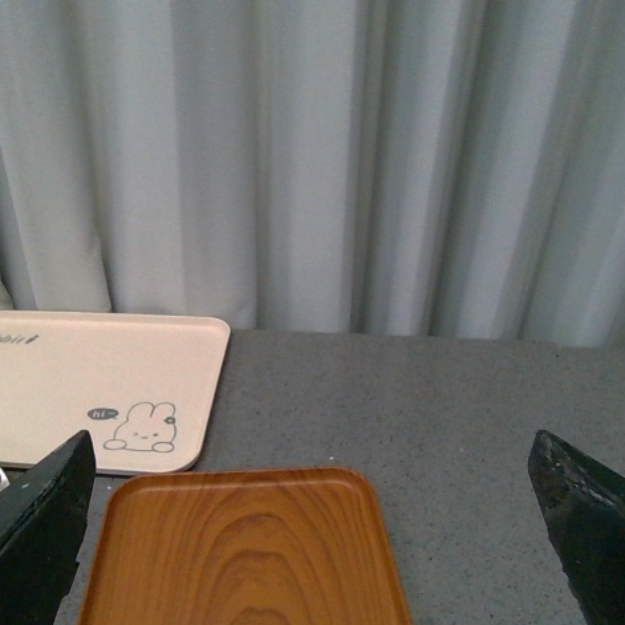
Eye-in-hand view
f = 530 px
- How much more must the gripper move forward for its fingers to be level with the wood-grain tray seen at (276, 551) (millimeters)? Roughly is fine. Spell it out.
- One hundred eighty-four millimetres.
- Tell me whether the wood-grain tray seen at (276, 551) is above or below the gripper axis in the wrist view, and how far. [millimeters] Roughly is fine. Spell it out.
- Down two hundred seventy-nine millimetres.
